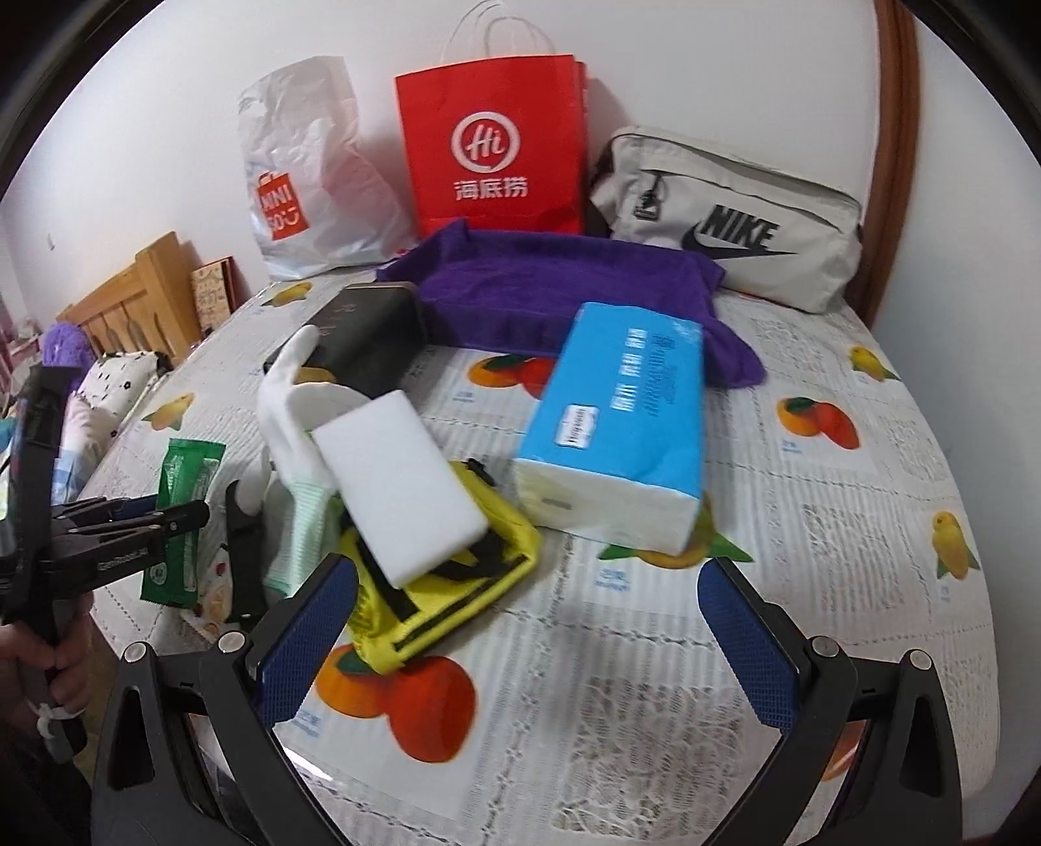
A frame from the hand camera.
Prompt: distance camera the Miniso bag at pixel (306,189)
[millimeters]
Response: 373 millimeters.

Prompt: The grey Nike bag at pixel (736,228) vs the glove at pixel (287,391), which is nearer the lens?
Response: The glove.

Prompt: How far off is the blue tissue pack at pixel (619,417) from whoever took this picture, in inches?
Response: 7.5 inches.

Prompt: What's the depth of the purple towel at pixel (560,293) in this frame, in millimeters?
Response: 393 millimeters.

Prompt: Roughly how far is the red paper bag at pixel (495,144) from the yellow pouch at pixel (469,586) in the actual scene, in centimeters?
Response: 48.3 centimeters.

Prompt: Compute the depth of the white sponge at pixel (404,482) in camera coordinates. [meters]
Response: 0.167 meters.

